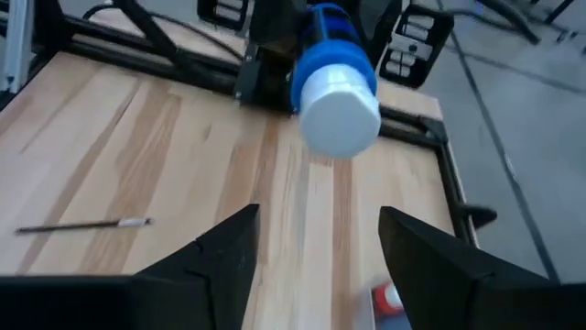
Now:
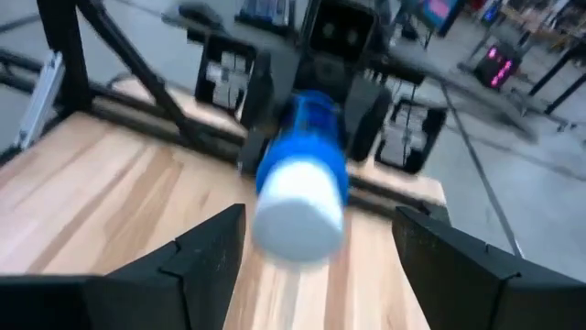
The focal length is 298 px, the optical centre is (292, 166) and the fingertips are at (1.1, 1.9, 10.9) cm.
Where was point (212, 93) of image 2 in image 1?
[213, 8]
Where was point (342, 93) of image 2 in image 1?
[353, 1]
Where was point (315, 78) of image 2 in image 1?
out of view
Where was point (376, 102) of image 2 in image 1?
[388, 7]
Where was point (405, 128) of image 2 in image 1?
[411, 38]
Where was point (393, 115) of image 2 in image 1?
[400, 23]
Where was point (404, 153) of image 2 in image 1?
[408, 65]
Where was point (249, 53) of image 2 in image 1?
out of view
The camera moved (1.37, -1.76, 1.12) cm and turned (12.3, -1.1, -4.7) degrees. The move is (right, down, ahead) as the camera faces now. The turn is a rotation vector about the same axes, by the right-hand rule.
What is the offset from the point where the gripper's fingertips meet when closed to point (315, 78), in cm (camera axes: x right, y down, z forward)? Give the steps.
Same point in image 1: out of view, so can't triangulate
Estimated depth ~ 21.4 cm
Right of the camera = (x - centre x) * depth / focal length = (315 - 292) * 21.4 / 298 = 1.7 cm
Down from the camera = (y - centre y) * depth / focal length = (78 - 166) * 21.4 / 298 = -6.3 cm
Offset = (right, down, depth) - fingertips = (1.7, -6.3, 21.4) - (1.1, 1.9, 10.9) = (0.6, -8.2, 10.5) cm
Between the fingers? no
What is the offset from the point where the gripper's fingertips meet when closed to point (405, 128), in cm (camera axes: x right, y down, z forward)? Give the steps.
Same point in image 1: (411, 38)
Lens distortion: small
With the camera's turn undone = (411, 38) rotated by (-12.3, 1.1, 4.7) degrees = (417, 117)
Disparity in x = 417 - 405 = 12 px
Pixels from centre = 417 - 292 = 125 px
Depth = (focal length * move right - pixels from centre * move ahead) / disparity = (298 * 1.37 - 125 * 1.12) / 12 = (408.26 - 140) / 12 = 268.26 / 12 = 22.4 cm
Right of the camera = (x - centre x) * depth / focal length = (405 - 292) * 22.4 / 298 = 8.5 cm
Down from the camera = (y - centre y) * depth / focal length = (128 - 166) * 22.4 / 298 = -2.9 cm
Offset = (right, down, depth) - fingertips = (8.5, -2.9, 22.4) - (1.1, 1.9, 10.9) = (7.4, -4.8, 11.5) cm
Between the fingers? no
